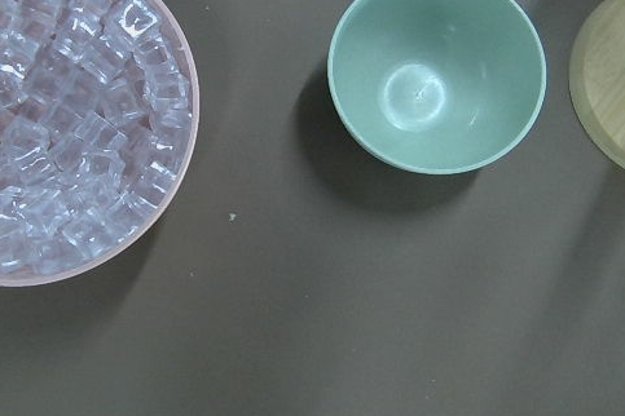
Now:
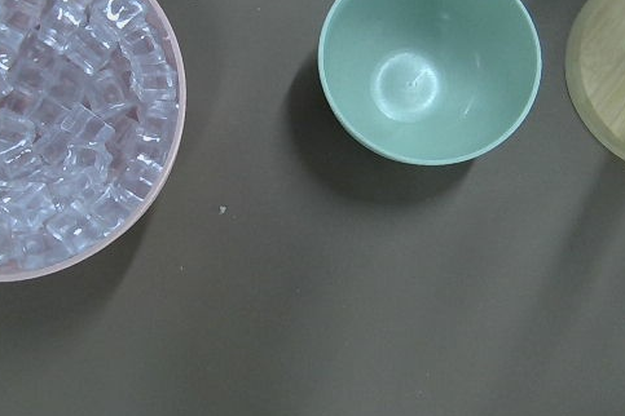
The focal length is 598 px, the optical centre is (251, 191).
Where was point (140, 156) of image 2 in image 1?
[153, 164]
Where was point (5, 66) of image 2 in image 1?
[21, 75]
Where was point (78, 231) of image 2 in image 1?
[93, 237]
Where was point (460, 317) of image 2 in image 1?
[465, 323]
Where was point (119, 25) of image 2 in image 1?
[133, 35]
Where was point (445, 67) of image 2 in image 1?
[452, 78]
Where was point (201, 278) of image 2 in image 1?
[210, 284]
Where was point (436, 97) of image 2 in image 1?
[443, 107]
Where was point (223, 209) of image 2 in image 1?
[232, 216]
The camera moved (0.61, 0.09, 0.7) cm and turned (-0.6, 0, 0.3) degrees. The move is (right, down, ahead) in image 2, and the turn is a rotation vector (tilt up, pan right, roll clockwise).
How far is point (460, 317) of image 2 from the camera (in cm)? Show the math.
In image 1: (465, 323)
Lens distortion: small
Without the rotation = (465, 323) rotated by (0.6, 0, -0.3) degrees = (465, 315)
Shift in x = 465 - 460 = 5 px, too small to triangulate
Estimated depth ≈ 39.4 cm
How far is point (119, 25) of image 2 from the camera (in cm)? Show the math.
In image 1: (133, 35)
Lens distortion: small
Without the rotation = (133, 35) rotated by (0.6, 0, -0.3) degrees = (132, 29)
Shift in x = 132 - 119 = 13 px
Pixels from centre = 132 - 251 = -119 px
Depth = (focal length × move right - pixels from centre × move ahead) / shift = (598 × 0.61 - (-119) × 0.7) / 13 = (364.78 - (-83.3)) / 13 = 448.08 / 13 = 34.5 cm
